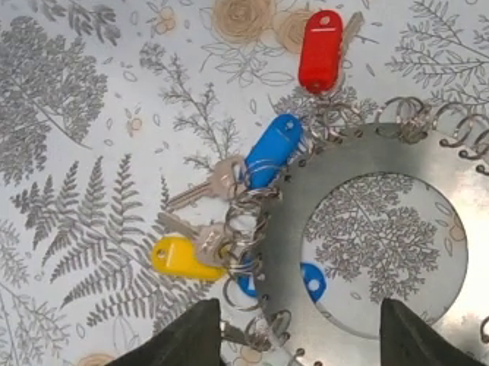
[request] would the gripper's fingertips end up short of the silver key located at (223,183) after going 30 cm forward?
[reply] No.
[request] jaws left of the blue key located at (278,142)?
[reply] No.
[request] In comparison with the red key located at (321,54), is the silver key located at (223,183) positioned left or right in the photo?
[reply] Left.
